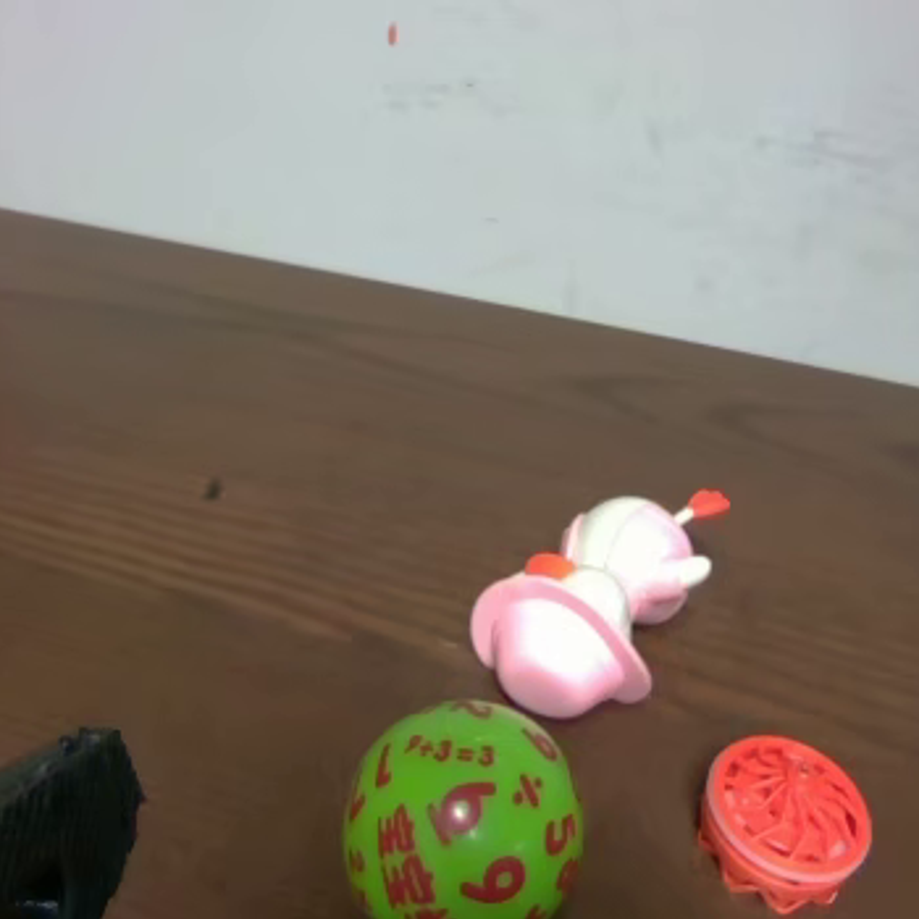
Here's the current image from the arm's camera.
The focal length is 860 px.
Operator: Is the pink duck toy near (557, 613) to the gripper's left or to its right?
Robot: right
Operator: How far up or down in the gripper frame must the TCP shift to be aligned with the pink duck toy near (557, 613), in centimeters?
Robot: down: 10.1
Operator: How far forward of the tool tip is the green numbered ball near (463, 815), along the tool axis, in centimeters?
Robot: 7.9
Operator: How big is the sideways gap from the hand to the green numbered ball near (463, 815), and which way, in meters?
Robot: left: 0.015
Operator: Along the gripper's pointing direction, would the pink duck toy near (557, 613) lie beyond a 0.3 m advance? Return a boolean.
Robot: false
